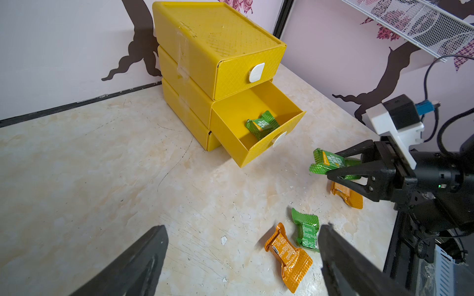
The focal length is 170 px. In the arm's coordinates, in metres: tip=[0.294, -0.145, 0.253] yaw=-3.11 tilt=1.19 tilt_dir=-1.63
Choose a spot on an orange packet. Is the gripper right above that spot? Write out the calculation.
Orange packet: pixel (295, 259)
Going straight down, the gripper lands at: (209, 273)
Error right in the picture ≈ 0.153 m
Error up in the picture ≈ 0.019 m
Picture right, in the arm's axes = (cos(yaw), sin(yaw)) = (cos(-3.11), sin(-3.11)) = (-1.000, -0.032)
Picture up, in the arm's axes = (-sin(yaw), cos(yaw)) = (0.032, -1.000)
Move = error right × picture right + error up × picture up = 0.153 × (-1.000, -0.032) + 0.019 × (0.032, -1.000) = (-0.152, -0.024) m
Target = tip + move = (0.294, -0.145) + (-0.152, -0.024) = (0.142, -0.169) m
Distance to move = √((-0.152)² + (-0.024)²) = 0.154 m
Lined up (within 0.02 m)? 0.154 ≥ 0.02, so no
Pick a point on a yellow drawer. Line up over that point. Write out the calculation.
Yellow drawer: pixel (201, 133)
Going straight down, the gripper lands at: (209, 273)
Error right in the picture ≈ -0.048 m
Error up in the picture ≈ 0.233 m
Picture right, in the arm's axes = (cos(yaw), sin(yaw)) = (cos(-3.11), sin(-3.11)) = (-1.000, -0.032)
Picture up, in the arm's axes = (-sin(yaw), cos(yaw)) = (0.032, -1.000)
Move = error right × picture right + error up × picture up = -0.048 × (-1.000, -0.032) + 0.233 × (0.032, -1.000) = (0.055, -0.231) m
Target = tip + move = (0.294, -0.145) + (0.055, -0.231) = (0.349, -0.376) m
Distance to move = √(0.055² + (-0.231)²) = 0.237 m
Lined up already (within 0.02 m)? 0.237 ≥ 0.02, so no
